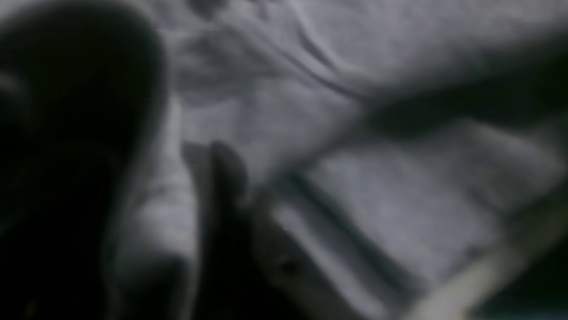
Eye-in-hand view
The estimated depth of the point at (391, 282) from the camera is 22.2 cm.
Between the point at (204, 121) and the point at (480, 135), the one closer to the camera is the point at (204, 121).
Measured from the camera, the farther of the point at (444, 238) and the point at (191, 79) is the point at (444, 238).
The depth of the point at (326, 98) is 21.4 cm.
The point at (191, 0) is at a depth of 20.0 cm.
